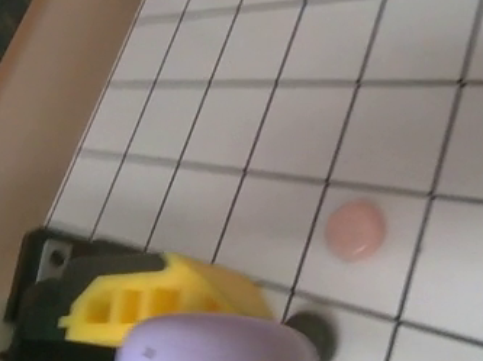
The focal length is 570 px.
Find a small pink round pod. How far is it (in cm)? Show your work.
Position in the image: (354, 229)
Endpoints: (326, 245), (384, 216)
Size in the image = sqrt((384 - 326)**2 + (245 - 216)**2) = 65 px
Real size ~ 5.5 cm
Distance = focal length * real size / size in the image = 570 * 5.5 / 65 = 48.2 cm
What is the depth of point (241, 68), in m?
0.635
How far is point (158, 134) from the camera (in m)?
0.672
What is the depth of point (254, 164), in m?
0.567
